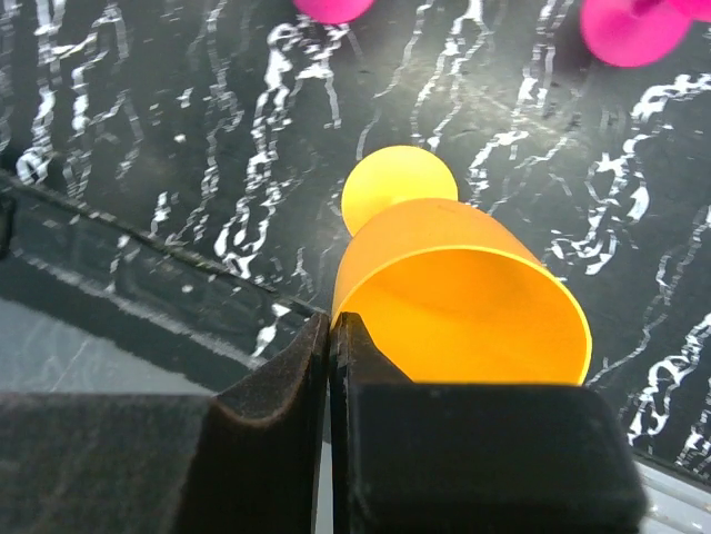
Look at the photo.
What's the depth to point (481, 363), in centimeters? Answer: Around 17.7 cm
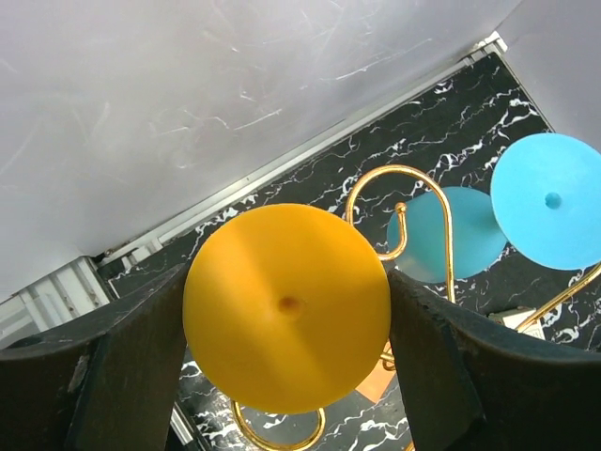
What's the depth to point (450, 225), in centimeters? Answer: Around 19.3 cm
